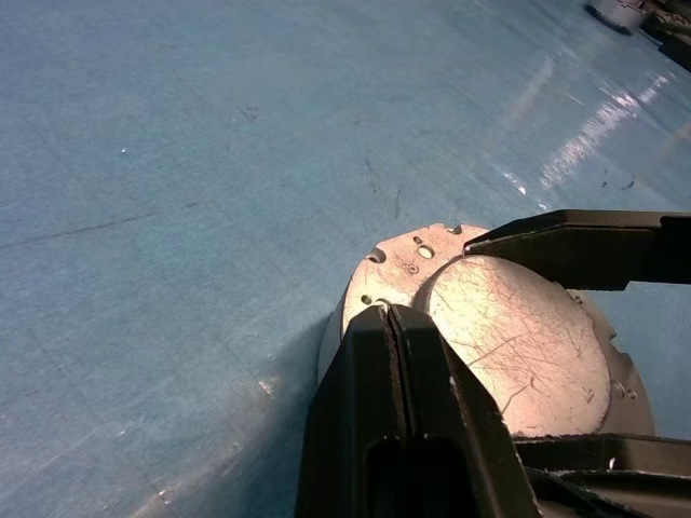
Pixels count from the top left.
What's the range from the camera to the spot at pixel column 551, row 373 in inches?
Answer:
4.2
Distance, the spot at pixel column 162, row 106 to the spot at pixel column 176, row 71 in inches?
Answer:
1.1
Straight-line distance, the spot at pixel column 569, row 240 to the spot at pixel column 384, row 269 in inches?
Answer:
2.2
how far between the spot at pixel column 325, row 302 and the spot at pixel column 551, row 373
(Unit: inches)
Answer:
3.2
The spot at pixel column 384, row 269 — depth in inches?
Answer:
4.7
